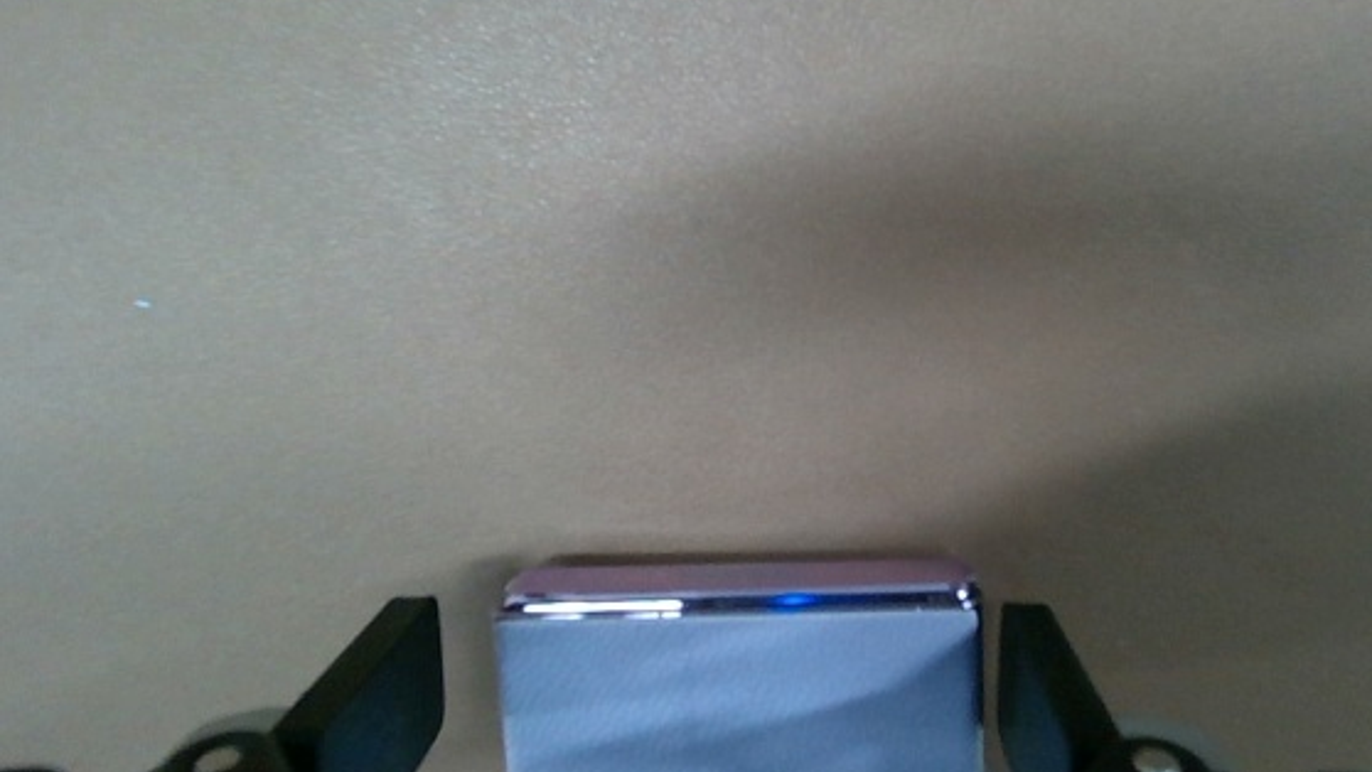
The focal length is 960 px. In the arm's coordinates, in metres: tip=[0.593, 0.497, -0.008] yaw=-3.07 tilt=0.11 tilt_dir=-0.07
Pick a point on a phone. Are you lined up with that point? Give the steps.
Phone: pixel (738, 721)
Where the gripper would land: (730, 627)
Offset right in the picture ≈ 0.005 m
Offset up in the picture ≈ -0.005 m
Picture right, in the arm's axes = (cos(yaw), sin(yaw)) = (cos(-3.07), sin(-3.07)) = (-0.997, -0.072)
Picture up, in the arm's axes = (-sin(yaw), cos(yaw)) = (0.072, -0.997)
Move = offset right × picture right + offset up × picture up = 0.005 × (-0.997, -0.072) + (-0.005) × (0.072, -0.997) = (-0.005, 0.005) m
Target = tip + move = (0.593, 0.497) + (-0.005, 0.005) = (0.588, 0.502) m
Distance to move = √((-0.005)² + 0.005²) = 0.007 m
Lined up (within 0.02 m)? 0.007 < 0.02, so yes
